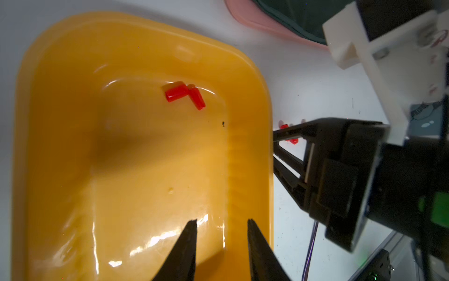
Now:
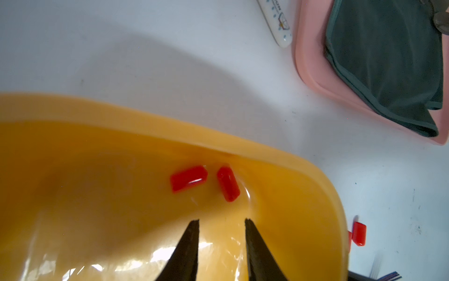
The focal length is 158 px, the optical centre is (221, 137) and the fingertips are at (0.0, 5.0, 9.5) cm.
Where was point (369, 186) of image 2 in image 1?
[309, 96]
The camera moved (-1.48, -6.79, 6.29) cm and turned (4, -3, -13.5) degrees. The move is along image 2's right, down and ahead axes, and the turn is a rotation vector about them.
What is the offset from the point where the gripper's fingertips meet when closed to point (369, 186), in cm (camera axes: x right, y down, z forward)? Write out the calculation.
Match in image 1: (309, 96)
Lens distortion: small, but non-square pixels can throw off triangulation
Depth by eye ~ 20.3 cm
Right of the camera ~ 19.1 cm
Down from the camera ~ 6.0 cm
Offset = (right, down, depth) - fingertips = (19.1, 6.0, 20.3) - (0.0, 5.0, 9.5) = (19.1, 1.0, 10.8) cm
Between the fingers? no
